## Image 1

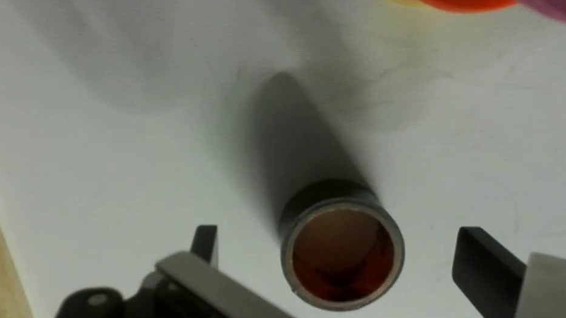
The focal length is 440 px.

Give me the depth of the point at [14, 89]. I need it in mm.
About 173 millimetres
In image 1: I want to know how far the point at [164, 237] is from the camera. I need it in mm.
About 188 millimetres
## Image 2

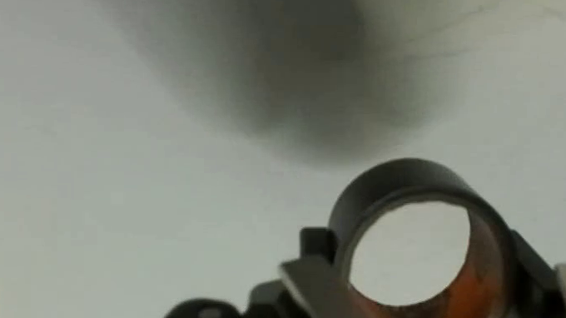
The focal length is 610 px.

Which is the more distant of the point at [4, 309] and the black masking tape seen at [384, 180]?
The point at [4, 309]
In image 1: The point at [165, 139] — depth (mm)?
About 179 millimetres
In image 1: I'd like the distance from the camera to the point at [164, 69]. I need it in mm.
About 173 millimetres
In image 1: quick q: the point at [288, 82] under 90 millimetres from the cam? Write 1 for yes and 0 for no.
0
